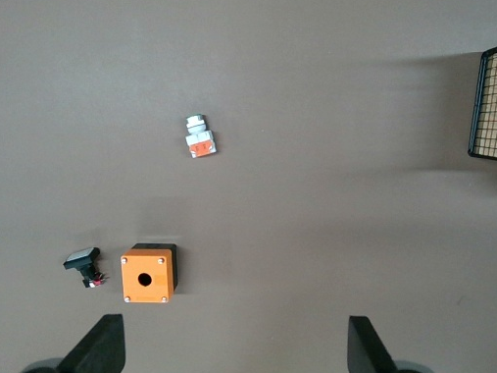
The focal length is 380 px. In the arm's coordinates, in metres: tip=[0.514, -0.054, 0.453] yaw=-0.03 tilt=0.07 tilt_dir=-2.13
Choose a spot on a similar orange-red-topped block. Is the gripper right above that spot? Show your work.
Similar orange-red-topped block: pixel (200, 136)
Spot straight below the gripper: (263, 191)
Offset right in the picture ≈ -0.094 m
Offset up in the picture ≈ 0.089 m
Picture right, in the arm's axes = (cos(yaw), sin(yaw)) = (cos(-0.03), sin(-0.03)) = (1.000, -0.030)
Picture up, in the arm's axes = (-sin(yaw), cos(yaw)) = (0.030, 1.000)
Move = offset right × picture right + offset up × picture up = -0.094 × (1.000, -0.030) + 0.089 × (0.030, 1.000) = (-0.091, 0.092) m
New position = tip + move = (0.514, -0.054) + (-0.091, 0.092) = (0.423, 0.038) m
Length of the move = √((-0.091)² + 0.092²) = 0.129 m
Lined up (within 0.02 m)? 0.129 ≥ 0.02, so no
